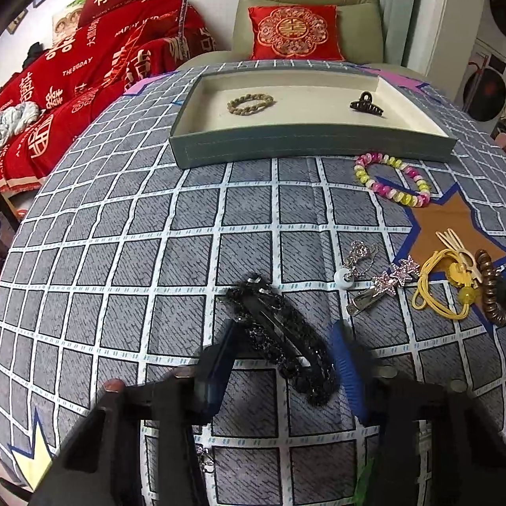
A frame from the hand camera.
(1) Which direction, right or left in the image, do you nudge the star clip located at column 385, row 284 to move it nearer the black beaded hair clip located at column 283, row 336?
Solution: left
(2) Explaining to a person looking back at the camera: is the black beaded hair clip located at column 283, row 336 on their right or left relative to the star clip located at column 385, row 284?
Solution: right
